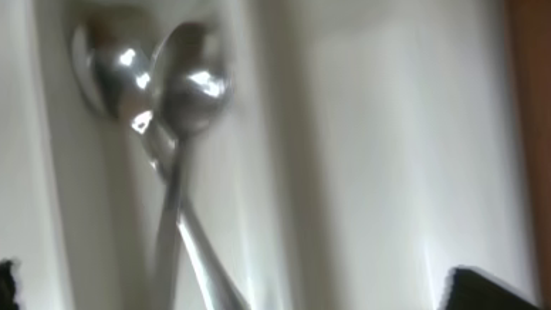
Camera-to-surface at <483, 34> range (m)? Answer in JSON. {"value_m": 0.290}
At what distance from the camera does the surface at <108, 132> appear (m)? Answer in JSON. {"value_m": 0.261}
Say how far the surface at <408, 198> is from the surface at <176, 81>. (Unit: m) Answer in JSON. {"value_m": 0.151}
Please report the distance between the lens and the surface at <303, 235>. (Unit: m) Answer in JSON. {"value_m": 0.277}
